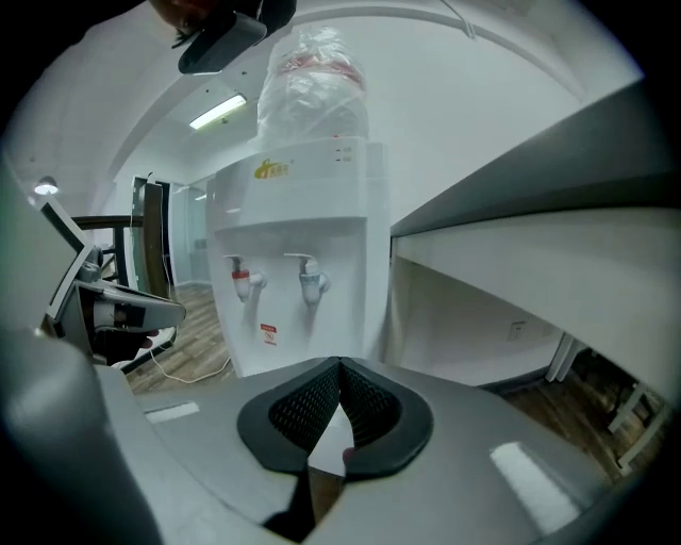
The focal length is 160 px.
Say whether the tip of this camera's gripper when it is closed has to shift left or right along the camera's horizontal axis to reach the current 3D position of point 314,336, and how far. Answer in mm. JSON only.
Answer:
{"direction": "left", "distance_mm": 36}

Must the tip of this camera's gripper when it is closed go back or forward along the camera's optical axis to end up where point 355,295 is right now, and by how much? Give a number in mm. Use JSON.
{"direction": "forward", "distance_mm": 108}

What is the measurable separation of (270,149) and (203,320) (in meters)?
1.812

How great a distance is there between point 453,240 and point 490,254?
0.156 feet

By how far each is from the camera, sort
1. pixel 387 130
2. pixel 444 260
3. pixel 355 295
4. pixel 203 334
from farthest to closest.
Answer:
pixel 203 334, pixel 387 130, pixel 355 295, pixel 444 260

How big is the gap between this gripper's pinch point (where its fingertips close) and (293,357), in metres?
0.202

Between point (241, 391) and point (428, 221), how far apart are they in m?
0.210

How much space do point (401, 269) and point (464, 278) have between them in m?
0.300

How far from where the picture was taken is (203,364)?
75.0 cm

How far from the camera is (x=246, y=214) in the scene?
19.3cm

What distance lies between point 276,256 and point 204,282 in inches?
149.45

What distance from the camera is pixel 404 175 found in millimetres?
421

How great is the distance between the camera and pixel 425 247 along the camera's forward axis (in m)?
0.196

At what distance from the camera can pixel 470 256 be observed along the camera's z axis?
0.330 ft

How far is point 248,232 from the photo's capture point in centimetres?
23.1

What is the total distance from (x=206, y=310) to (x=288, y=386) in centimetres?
214.4

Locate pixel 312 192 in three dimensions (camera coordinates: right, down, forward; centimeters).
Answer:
(-3.3, -9.7, 17.2)

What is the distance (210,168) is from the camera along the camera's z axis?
2239 millimetres

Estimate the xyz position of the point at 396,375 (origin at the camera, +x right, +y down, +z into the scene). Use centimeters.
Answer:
(3.1, 5.6, 8.0)

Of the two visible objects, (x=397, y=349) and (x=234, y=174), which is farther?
(x=397, y=349)

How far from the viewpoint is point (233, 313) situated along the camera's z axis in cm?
26.0

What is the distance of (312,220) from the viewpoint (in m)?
0.181

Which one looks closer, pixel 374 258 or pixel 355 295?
pixel 374 258

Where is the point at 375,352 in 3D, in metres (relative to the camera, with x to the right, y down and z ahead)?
(0.046, 0.103, 0.201)

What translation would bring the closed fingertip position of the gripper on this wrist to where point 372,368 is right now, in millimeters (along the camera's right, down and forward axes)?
(27, 4, -17)

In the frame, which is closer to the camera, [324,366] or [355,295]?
[324,366]

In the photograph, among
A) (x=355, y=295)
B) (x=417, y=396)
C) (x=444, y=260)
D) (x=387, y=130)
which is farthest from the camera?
(x=387, y=130)
